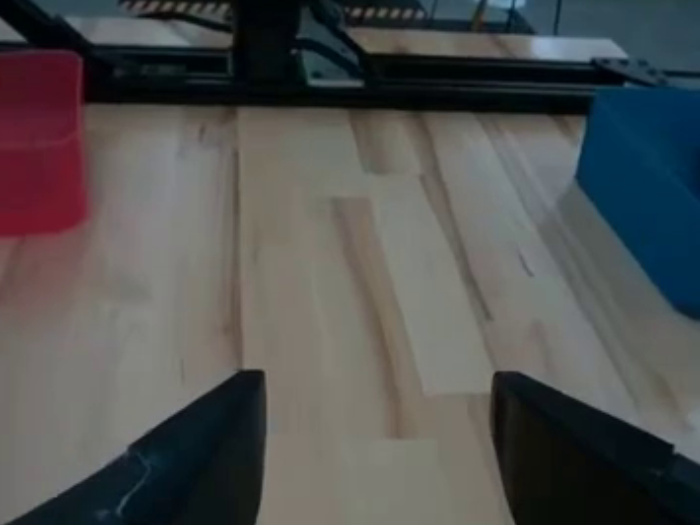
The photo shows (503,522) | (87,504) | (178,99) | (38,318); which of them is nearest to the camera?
(87,504)

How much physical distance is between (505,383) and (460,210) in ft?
1.202

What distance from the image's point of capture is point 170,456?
70 mm

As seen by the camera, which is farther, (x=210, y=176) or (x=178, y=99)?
(x=178, y=99)

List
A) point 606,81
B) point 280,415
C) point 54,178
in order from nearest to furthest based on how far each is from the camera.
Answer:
1. point 280,415
2. point 54,178
3. point 606,81

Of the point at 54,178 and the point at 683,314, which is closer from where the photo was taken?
the point at 54,178

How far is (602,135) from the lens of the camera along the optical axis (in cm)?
46.5

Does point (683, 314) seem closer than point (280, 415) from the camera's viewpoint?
No

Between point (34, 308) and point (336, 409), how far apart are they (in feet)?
0.575

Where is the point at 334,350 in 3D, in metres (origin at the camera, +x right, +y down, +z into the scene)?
(-0.009, 0.048, 0.344)

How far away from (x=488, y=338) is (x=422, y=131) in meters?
0.231

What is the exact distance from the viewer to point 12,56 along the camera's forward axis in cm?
42.7

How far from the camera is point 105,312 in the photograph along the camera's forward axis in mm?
346

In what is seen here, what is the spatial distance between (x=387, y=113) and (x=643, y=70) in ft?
0.884

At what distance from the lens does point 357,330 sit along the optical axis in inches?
14.08

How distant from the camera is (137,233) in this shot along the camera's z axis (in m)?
0.398

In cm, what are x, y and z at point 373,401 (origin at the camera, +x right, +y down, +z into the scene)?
(1.1, 7.0, 32.2)

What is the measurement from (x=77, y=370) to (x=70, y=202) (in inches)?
4.68

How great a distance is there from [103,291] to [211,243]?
0.243 ft

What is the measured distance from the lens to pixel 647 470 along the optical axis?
0.230ft

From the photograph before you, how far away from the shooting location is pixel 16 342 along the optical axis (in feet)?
1.058

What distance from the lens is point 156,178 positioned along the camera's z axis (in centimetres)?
44.7

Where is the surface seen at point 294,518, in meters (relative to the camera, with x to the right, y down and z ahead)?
(-0.024, 0.110, 0.269)
